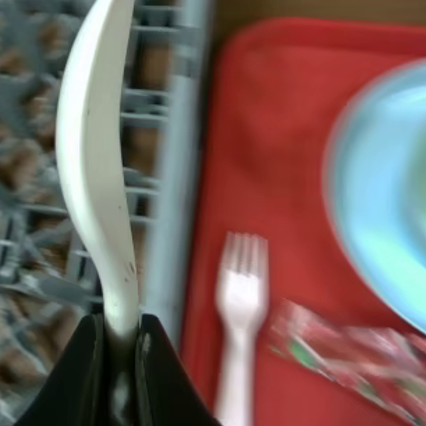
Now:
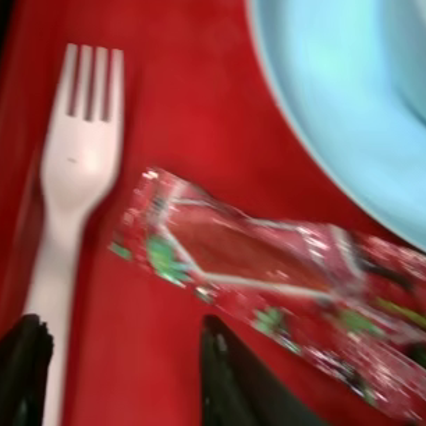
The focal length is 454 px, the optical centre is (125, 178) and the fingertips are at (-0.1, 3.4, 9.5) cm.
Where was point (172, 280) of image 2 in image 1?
[308, 366]
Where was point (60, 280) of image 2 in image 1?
[243, 367]
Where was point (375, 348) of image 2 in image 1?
out of view
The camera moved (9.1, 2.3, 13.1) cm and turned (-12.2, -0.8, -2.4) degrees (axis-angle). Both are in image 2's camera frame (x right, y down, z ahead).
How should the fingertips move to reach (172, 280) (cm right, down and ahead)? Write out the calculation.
In image 1: (308, 366)
Lens distortion: small
Without the rotation = (308, 366) rotated by (12.2, 0.8, 2.4) degrees = (298, 268)
Disparity in x = 298 − 172 = 126 px
Pixels from centre = 298 − 125 = 173 px
Depth = (focal length × move right − pixels from centre × move ahead) ÷ disparity = (454 × 9.1 − 173 × 13.1) ÷ 126 = (4131.4 − 2266.3) ÷ 126 = 1865.1 ÷ 126 = 14.8 cm
Right of the camera = (x − centre x) × depth ÷ focal length = (172 − 125) × 14.8 ÷ 454 = 1.5 cm
Down from the camera = (y − centre y) × depth ÷ focal length = (280 − 178) × 14.8 ÷ 454 = 3.3 cm
From the fingertips = (right, down, depth) − fingertips = (1.5, 3.3, 14.8) − (-0.1, 3.4, 9.5) = (1.6, -0.1, 5.3) cm
Is that point where the fingertips would close? no
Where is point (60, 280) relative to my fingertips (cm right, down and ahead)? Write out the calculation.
In image 1: (243, 367)
Lens distortion: small
Without the rotation = (243, 367) rotated by (12.2, 0.8, 2.4) degrees = (237, 266)
Disparity in x = 237 − 60 = 177 px
Pixels from centre = 237 − 125 = 112 px
Depth = (focal length × move right − pixels from centre × move ahead) ÷ disparity = (454 × 9.1 − 112 × 13.1) ÷ 177 = (4131.4 − 1467.2) ÷ 177 = 2664.2 ÷ 177 = 15.1 cm
Right of the camera = (x − centre x) × depth ÷ focal length = (60 − 125) × 15.1 ÷ 454 = -2.2 cm
Down from the camera = (y − centre y) × depth ÷ focal length = (280 − 178) × 15.1 ÷ 454 = 3.4 cm
From the fingertips = (right, down, depth) − fingertips = (-2.2, 3.4, 15.1) − (-0.1, 3.4, 9.5) = (-2.1, 0.0, 5.6) cm
Is that point where the fingertips would close? no
